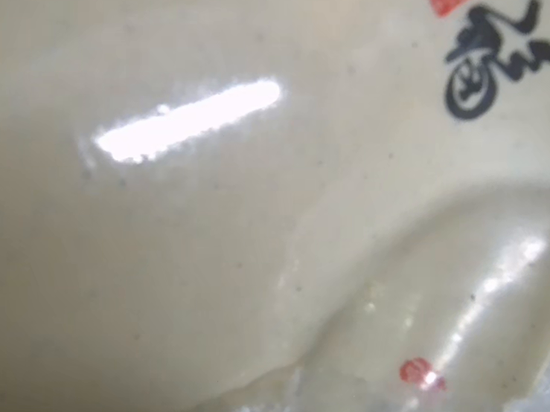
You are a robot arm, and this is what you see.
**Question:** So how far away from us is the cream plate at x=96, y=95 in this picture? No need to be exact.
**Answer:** 0.07 meters

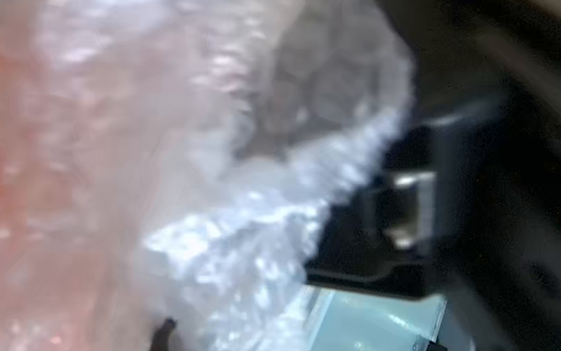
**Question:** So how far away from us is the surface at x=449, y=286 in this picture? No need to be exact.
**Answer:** 0.13 meters

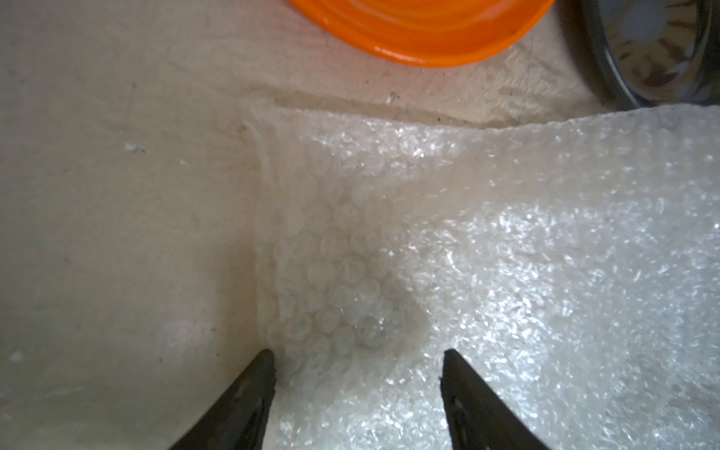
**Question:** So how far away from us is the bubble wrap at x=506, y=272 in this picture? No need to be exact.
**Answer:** 0.12 meters

